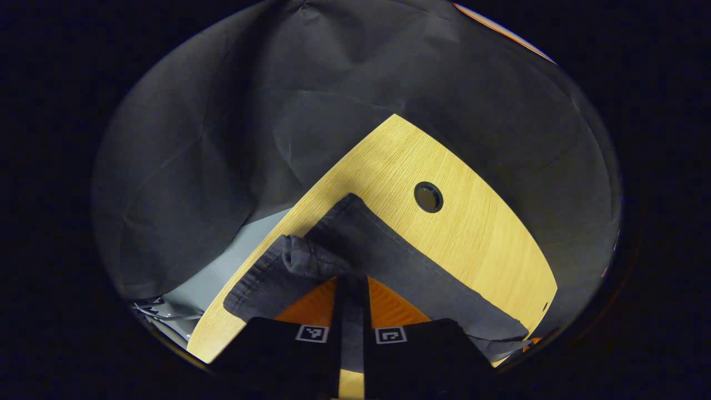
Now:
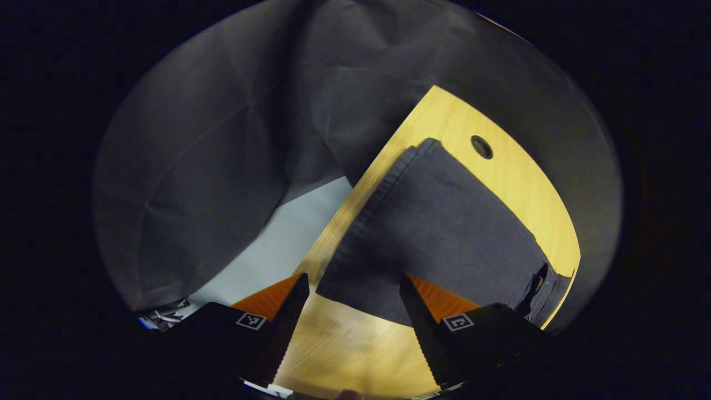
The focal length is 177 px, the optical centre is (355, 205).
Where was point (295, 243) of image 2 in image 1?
hidden
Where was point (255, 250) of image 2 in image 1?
[222, 262]
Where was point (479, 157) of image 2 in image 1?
[419, 211]
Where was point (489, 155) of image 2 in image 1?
[437, 207]
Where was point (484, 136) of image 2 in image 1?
[437, 182]
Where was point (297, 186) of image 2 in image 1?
[266, 206]
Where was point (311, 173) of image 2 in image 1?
[277, 195]
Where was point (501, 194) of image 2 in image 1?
[442, 252]
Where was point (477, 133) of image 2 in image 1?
[429, 177]
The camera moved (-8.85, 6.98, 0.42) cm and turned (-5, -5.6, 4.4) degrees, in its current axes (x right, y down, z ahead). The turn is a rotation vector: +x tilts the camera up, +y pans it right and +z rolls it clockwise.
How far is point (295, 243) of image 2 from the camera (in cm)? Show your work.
Match in image 1: hidden, so can't triangulate
Depth ≈ 89.4 cm
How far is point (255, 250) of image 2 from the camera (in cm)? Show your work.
Match in image 1: (222, 262)
Lens distortion: too large to triangulate
Depth ≈ 83.4 cm
